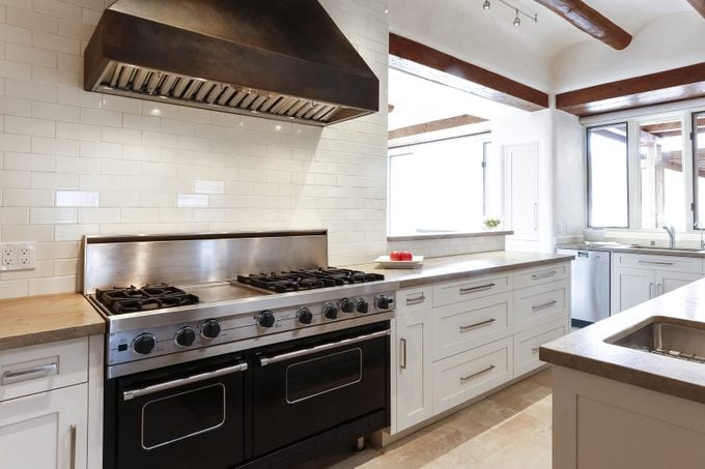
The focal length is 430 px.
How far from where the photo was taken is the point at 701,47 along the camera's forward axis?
13.1ft

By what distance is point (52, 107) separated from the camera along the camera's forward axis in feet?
5.93

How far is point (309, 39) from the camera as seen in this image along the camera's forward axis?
84.0 inches

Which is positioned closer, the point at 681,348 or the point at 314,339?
the point at 681,348

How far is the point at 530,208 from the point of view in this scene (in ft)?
17.1

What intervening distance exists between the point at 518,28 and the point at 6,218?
4.44 meters

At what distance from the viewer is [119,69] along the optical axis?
176cm

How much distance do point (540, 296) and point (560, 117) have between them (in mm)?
2814

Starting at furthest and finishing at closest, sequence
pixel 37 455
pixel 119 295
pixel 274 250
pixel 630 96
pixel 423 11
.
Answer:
1. pixel 630 96
2. pixel 423 11
3. pixel 274 250
4. pixel 119 295
5. pixel 37 455

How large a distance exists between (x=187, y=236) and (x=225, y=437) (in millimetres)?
955

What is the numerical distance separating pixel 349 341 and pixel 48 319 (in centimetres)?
120

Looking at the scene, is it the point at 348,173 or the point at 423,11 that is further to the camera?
the point at 423,11

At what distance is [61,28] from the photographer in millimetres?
1842

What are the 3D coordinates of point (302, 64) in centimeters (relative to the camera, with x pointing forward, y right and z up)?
(196, -23, 77)

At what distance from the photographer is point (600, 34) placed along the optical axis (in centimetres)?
404

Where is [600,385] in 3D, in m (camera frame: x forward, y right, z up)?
(1.05, 0.60, -0.37)

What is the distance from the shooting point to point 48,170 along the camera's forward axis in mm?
1811

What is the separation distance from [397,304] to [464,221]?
15.1 ft

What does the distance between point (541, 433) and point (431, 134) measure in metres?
5.03

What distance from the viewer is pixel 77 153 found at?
6.15 ft

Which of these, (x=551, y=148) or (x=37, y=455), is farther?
(x=551, y=148)

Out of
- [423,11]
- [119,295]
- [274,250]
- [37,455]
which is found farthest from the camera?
[423,11]

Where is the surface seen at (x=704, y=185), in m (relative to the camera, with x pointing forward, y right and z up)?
(4.64, 3.76, 0.52)
